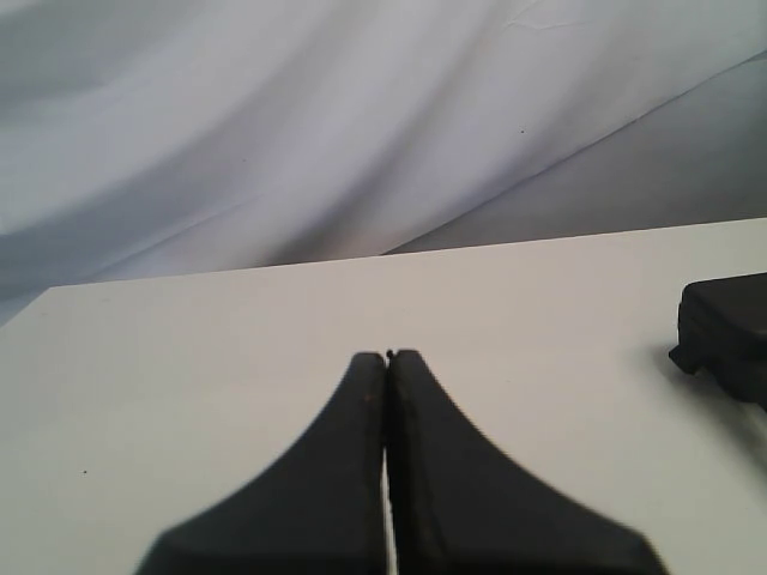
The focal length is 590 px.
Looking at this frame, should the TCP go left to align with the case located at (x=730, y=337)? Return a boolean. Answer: False
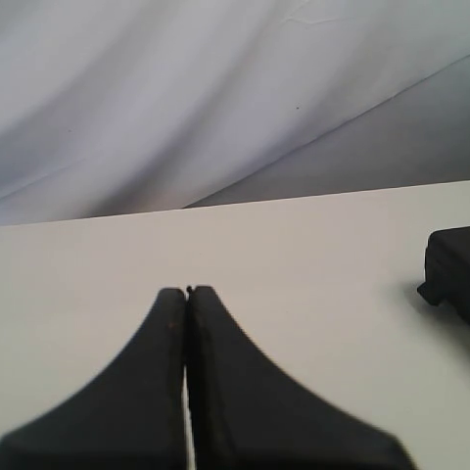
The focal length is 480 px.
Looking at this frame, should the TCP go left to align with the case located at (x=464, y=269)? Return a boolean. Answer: False
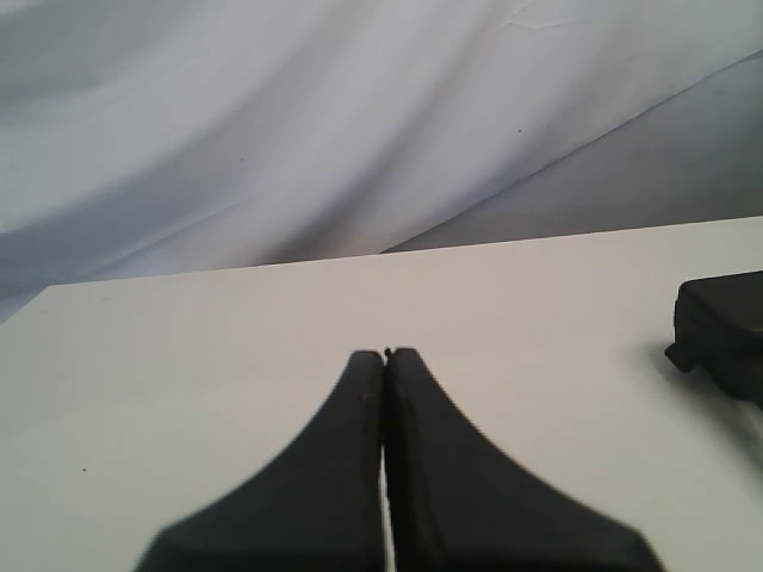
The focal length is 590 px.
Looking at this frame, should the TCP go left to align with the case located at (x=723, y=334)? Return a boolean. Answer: False
